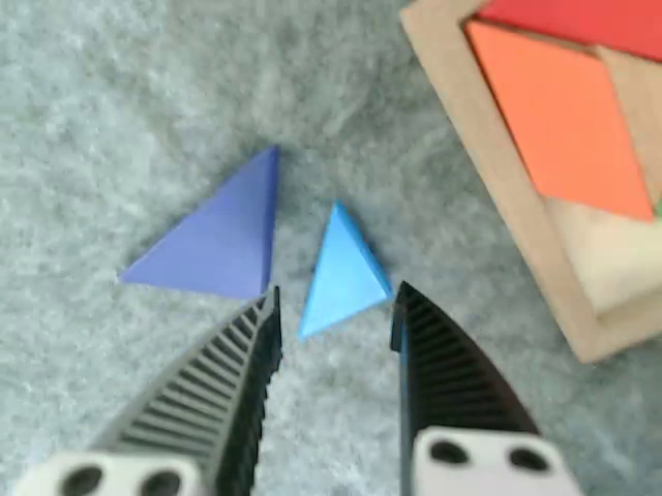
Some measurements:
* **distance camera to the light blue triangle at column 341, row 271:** 5.5 inches.
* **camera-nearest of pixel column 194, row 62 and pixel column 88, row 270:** Pixel column 194, row 62.
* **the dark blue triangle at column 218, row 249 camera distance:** 5.3 inches.
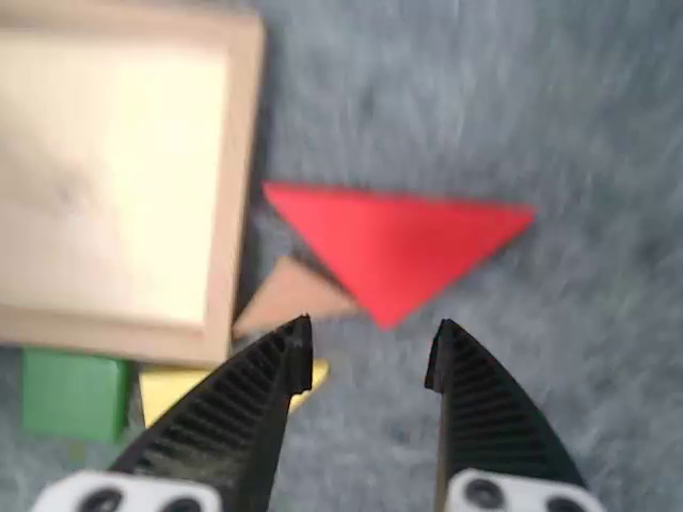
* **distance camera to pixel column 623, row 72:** 6.6 inches.
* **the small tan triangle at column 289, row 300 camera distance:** 6.7 inches.
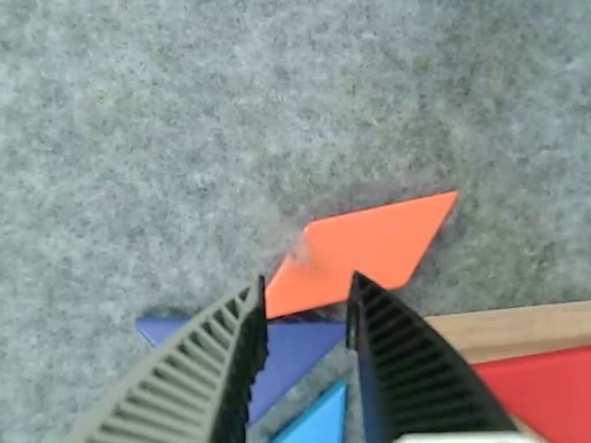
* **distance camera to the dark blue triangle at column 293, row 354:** 6.0 inches.
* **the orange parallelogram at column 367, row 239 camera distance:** 6.2 inches.
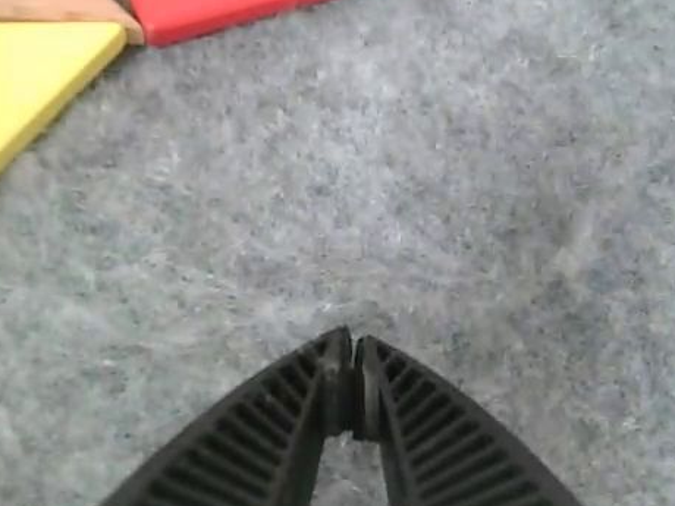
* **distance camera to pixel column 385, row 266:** 5.9 inches.
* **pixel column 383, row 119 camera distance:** 6.1 inches.
